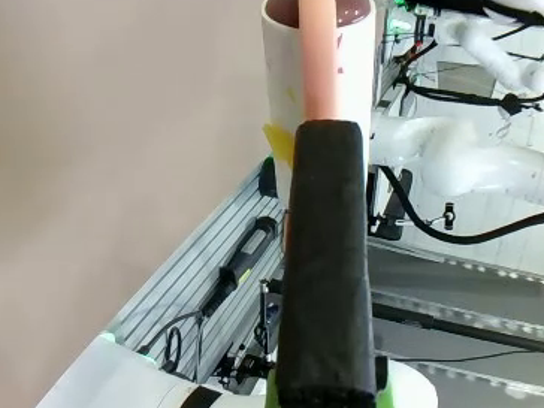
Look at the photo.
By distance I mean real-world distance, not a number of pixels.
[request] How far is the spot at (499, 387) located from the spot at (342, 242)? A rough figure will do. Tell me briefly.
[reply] 365 cm
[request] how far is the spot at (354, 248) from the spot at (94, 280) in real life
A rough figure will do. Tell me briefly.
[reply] I'd say 29 cm.
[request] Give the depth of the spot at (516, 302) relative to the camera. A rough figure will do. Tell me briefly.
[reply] It's about 398 cm away.
